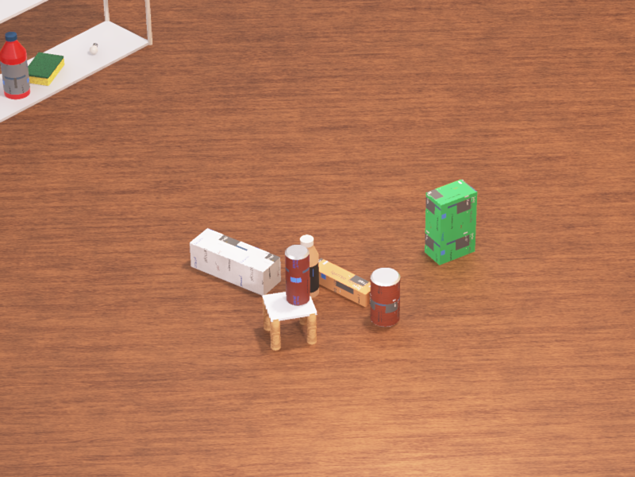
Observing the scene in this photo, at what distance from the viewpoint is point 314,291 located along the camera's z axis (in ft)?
15.730

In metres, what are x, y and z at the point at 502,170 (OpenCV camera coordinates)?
(0.457, -0.167, 5.211)

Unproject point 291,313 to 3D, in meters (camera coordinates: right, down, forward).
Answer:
(-0.056, 0.164, 4.615)

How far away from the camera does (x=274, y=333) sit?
4.622m

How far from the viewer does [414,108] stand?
5.447m

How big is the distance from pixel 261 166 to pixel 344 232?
1.142 ft

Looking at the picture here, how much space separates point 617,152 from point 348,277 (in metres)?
0.880

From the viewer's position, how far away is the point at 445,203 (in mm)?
4802

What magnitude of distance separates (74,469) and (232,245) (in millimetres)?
751

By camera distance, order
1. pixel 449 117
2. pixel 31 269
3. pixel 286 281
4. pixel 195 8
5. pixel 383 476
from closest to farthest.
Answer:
1. pixel 383 476
2. pixel 286 281
3. pixel 31 269
4. pixel 449 117
5. pixel 195 8

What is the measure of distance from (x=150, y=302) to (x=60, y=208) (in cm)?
44.5

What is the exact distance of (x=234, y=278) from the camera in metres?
4.836

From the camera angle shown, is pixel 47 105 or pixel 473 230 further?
pixel 47 105

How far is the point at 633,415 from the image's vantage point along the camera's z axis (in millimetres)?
4459

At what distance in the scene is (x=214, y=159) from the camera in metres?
5.266

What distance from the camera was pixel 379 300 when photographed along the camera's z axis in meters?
4.665

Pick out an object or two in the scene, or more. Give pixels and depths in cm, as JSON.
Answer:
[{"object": "can", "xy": [297, 275], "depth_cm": 458.1}]

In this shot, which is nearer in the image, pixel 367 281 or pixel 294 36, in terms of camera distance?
pixel 367 281
